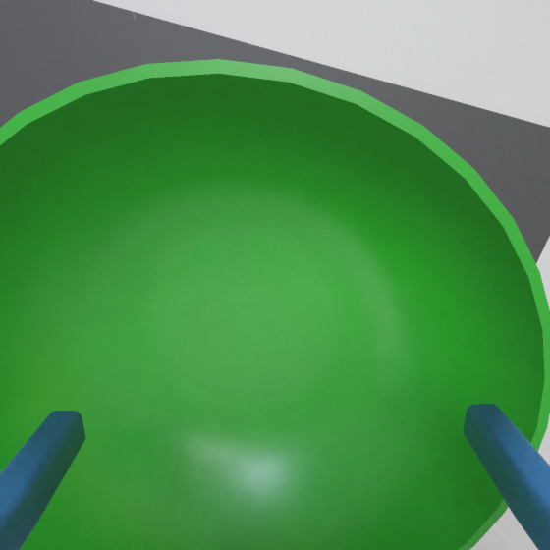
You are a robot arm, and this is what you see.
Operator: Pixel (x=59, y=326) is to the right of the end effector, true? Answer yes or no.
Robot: no
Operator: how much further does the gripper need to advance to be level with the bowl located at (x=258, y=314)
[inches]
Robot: 2.9 in
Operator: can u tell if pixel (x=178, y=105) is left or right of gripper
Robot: left
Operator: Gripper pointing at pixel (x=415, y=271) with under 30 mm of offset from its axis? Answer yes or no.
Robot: no
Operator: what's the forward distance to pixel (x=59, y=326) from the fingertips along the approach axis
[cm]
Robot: 6.1 cm
